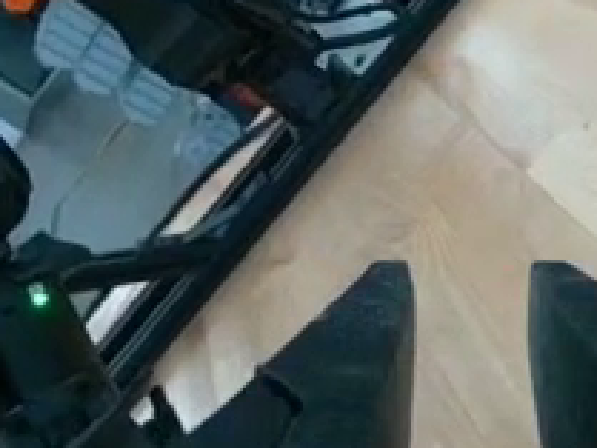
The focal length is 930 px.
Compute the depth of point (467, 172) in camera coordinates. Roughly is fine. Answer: It's 0.51 metres away.
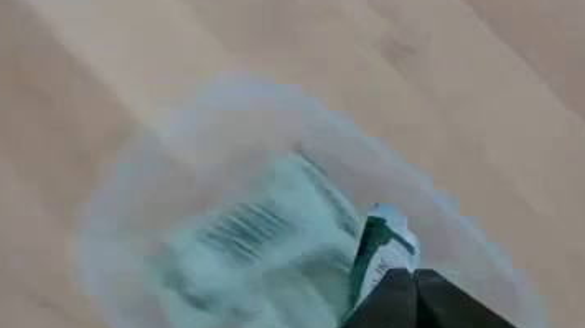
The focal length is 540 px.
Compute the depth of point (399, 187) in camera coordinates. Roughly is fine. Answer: It's 0.23 metres away.
